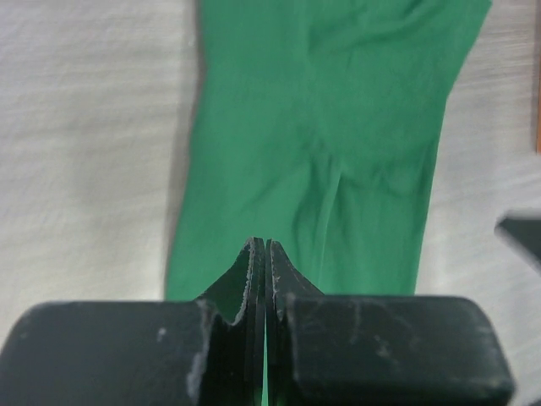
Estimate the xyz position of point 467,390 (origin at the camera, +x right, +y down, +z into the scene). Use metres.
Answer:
(0.017, 0.016, 0.029)

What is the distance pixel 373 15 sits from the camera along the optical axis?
0.873ft

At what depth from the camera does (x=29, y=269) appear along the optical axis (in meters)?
0.211

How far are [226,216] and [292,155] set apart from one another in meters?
0.069

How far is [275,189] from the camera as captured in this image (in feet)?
0.830

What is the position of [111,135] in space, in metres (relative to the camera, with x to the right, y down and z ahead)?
(-0.105, -0.045, 0.217)

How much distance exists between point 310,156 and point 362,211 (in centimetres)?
6.7

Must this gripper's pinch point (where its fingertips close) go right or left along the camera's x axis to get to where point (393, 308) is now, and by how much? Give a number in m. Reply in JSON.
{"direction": "right", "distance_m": 0.016}

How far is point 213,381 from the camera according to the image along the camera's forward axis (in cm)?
3.9

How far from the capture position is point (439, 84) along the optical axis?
297 mm

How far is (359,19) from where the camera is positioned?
0.262m

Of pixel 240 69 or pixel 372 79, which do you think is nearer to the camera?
pixel 240 69

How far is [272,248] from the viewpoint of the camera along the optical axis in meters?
0.129

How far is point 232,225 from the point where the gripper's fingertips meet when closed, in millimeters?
99

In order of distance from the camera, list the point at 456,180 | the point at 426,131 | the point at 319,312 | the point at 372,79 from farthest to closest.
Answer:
the point at 456,180 → the point at 426,131 → the point at 372,79 → the point at 319,312

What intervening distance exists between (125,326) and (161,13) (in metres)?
0.238

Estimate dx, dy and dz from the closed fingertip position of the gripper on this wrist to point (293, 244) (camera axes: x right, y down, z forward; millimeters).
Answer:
(21, 13, 113)

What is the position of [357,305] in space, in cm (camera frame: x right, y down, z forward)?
(0.9, 1.0, 3.4)

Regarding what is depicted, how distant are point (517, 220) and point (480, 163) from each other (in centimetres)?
14.7

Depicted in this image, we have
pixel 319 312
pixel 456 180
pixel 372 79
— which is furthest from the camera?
pixel 456 180

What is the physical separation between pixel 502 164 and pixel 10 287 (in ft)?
1.444

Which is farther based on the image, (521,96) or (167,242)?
(521,96)

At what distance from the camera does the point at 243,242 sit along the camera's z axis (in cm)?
25.0

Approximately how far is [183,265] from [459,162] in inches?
10.84

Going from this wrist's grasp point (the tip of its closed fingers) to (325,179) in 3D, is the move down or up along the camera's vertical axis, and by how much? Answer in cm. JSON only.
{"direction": "up", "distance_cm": 3.8}

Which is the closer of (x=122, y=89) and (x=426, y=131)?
(x=122, y=89)

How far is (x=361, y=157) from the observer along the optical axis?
278mm
